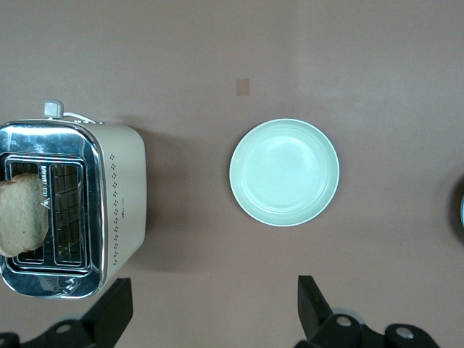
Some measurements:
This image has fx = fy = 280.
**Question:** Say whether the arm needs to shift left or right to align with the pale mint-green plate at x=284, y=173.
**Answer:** Right.

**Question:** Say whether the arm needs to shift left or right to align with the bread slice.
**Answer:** Left.

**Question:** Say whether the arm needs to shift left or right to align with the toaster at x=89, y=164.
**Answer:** Left.

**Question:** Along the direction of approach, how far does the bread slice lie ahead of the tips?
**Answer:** 19.6 cm.

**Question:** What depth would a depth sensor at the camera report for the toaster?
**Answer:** 35.8 cm.

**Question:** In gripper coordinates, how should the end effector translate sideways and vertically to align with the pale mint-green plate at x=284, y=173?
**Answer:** Right: 10.4 cm; up: 3.7 cm.

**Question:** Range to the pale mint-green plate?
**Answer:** 52.7 cm.

